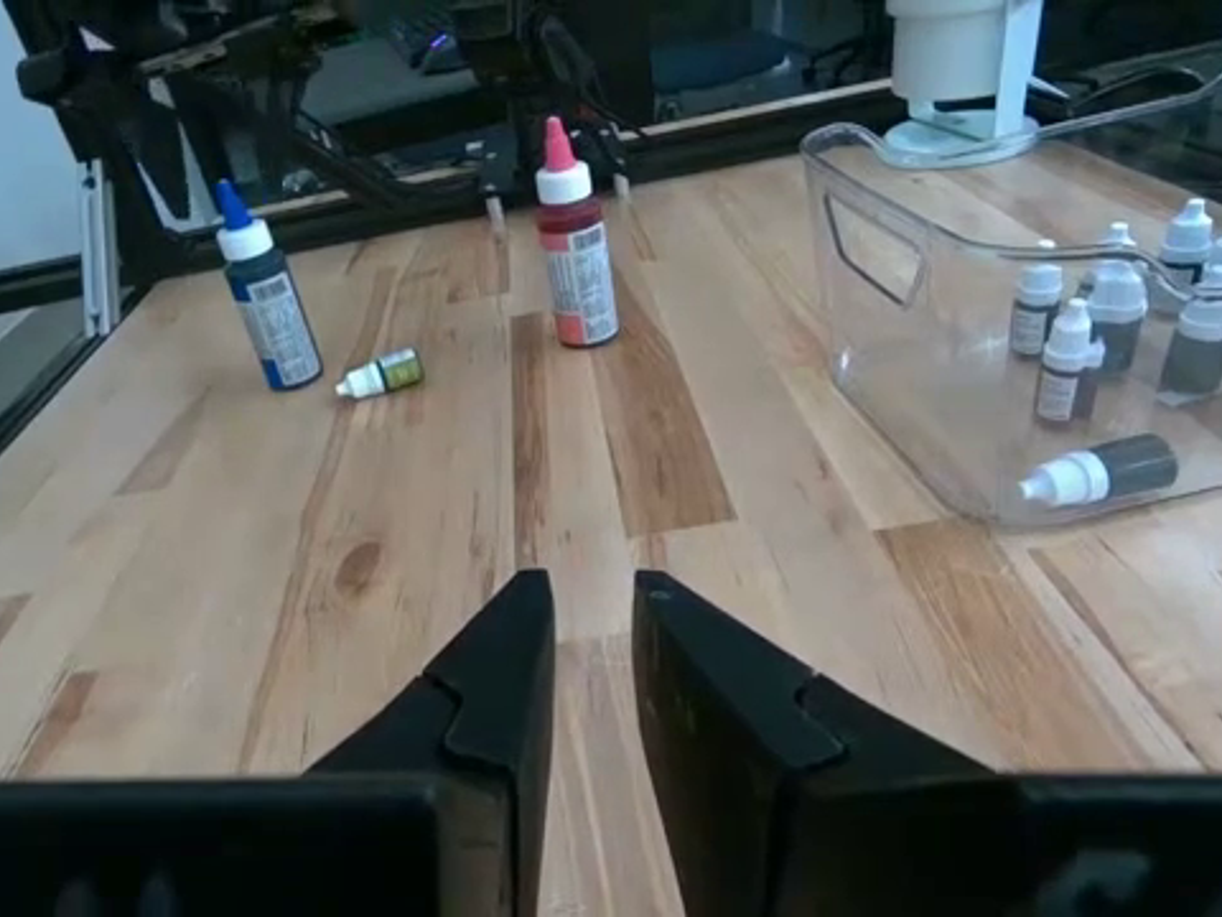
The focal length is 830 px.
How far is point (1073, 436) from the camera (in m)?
0.308
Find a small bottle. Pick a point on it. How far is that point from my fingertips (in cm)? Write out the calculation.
Where the fingertips would meet: at (591, 601), depth ≈ 10.9 cm
Small bottle: at (571, 212), depth ≈ 42.7 cm
Forward = object depth − fingertip depth = 42.7 − 10.9 = 31.8 cm
Right of the fingertips ≈ 2.0 cm
Down from the fingertips ≈ -14.8 cm
Total distance = √(forward² + right² + down²) = √(31.8² + 2.0² + (-14.8)²) = 35.1 cm
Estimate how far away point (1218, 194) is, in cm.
47.0
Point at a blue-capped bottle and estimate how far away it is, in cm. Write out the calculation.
Location: (260, 276)
Edge pixels: (222, 181), (301, 385)
Size in the image = √((301 − 222)² + (385 − 181)²) = 219 px
Actual size ≈ 12.0 cm
Distance from the camera = focal length × actual size ÷ size in the image = 830 × 12.0 ÷ 219 = 45.5 cm
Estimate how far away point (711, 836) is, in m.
0.073
